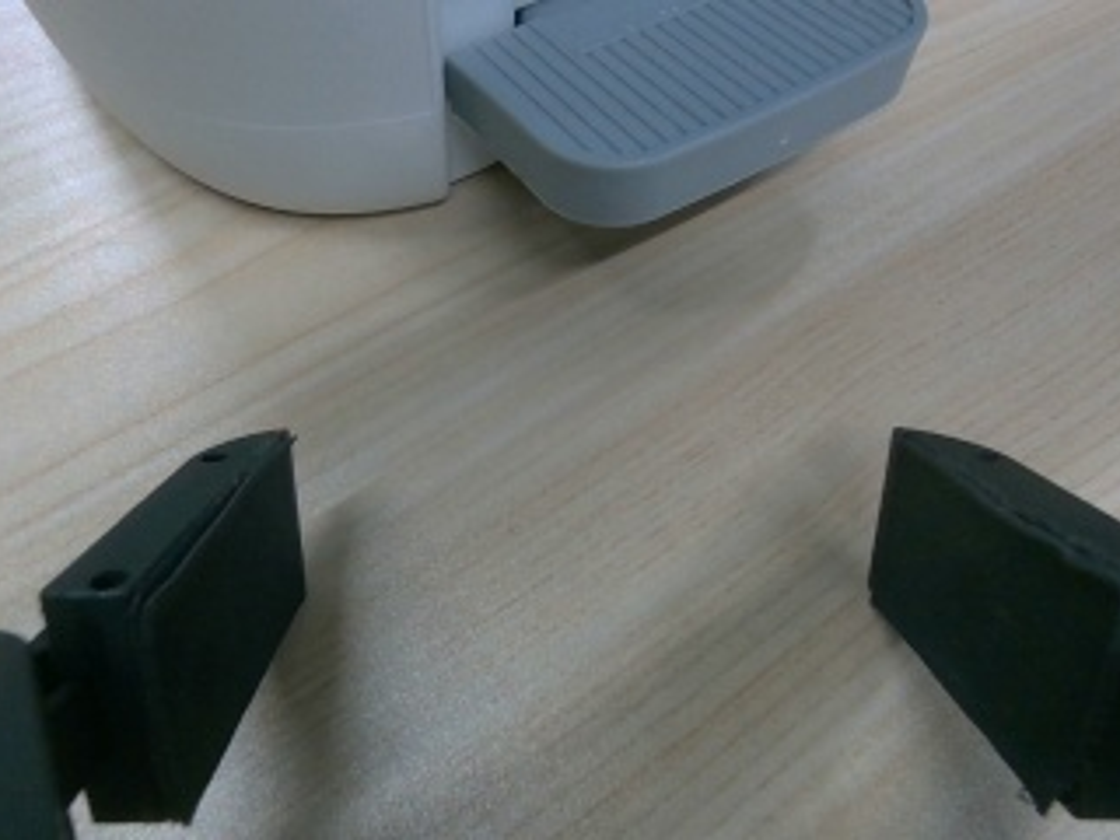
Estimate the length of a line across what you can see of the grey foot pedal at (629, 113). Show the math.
Physical span: about 6.4 cm
Edge pixels: (456, 113), (866, 113)
Span in pixels = 866 - 456 = 410 px
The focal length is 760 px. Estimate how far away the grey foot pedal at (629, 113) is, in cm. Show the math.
Distance from the camera = focal length * physical span / span in pixels = 760 * 6.4 / 410 = 11.9 cm
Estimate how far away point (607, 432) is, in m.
0.12
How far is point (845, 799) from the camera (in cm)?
9.4
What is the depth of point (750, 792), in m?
0.09
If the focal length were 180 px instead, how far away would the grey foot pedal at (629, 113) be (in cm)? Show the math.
Distance from the camera = focal length * physical span / span in pixels = 180 * 6.4 / 410 = 2.8 cm
